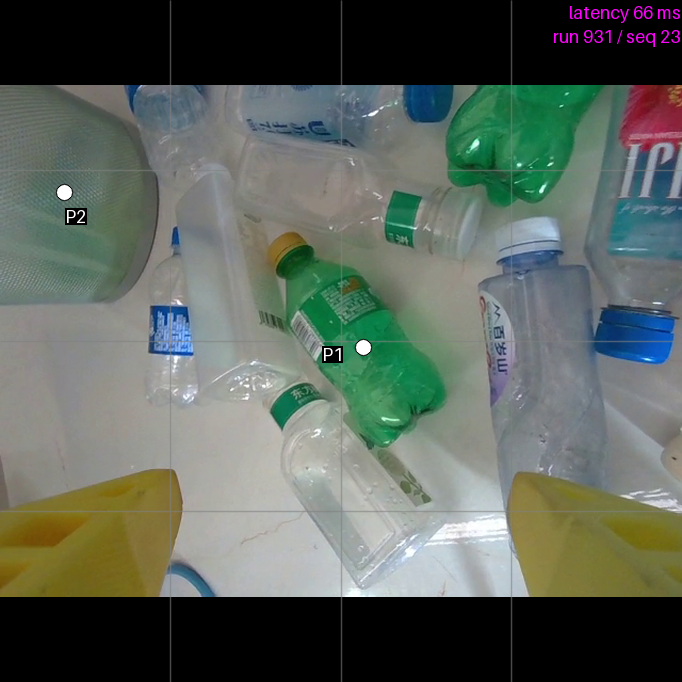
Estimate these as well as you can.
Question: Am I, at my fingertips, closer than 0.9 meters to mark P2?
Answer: Yes

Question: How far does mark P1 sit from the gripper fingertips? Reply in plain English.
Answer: Straight-line range from the fingertips to mark P1: 0.158 meters.

